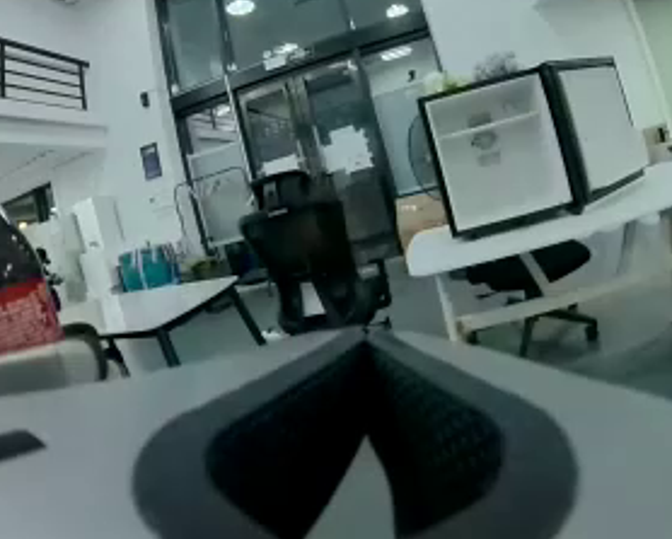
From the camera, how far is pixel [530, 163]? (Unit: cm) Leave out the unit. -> 106.2
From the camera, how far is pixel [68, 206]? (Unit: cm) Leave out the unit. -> 510.8
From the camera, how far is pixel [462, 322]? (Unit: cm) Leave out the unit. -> 136.2
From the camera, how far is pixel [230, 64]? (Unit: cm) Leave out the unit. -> 425.2
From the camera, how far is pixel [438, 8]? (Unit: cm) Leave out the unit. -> 326.6
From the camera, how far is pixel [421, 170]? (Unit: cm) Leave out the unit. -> 406.5
